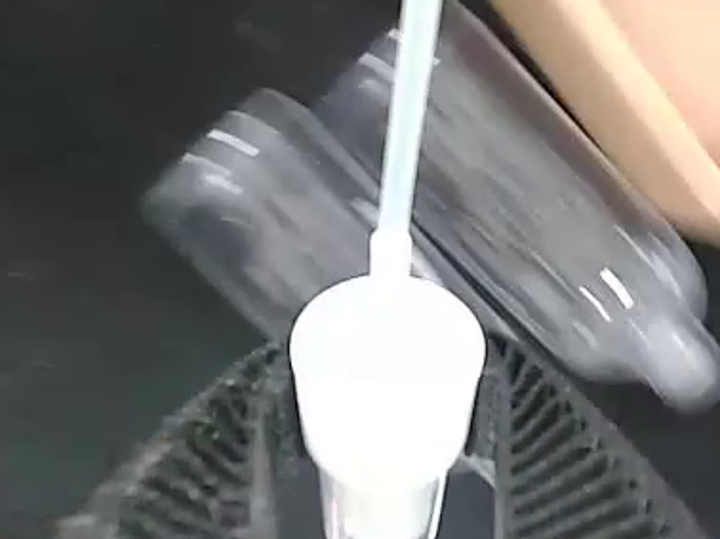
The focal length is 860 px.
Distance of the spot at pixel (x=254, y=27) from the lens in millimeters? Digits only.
222
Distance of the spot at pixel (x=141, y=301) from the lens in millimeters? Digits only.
230
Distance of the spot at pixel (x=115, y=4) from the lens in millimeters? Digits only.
221
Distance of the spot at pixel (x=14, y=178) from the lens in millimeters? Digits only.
226
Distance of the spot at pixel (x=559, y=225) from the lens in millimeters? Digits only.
209
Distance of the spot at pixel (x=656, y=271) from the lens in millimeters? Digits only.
215
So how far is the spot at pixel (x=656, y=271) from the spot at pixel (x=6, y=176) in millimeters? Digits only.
167
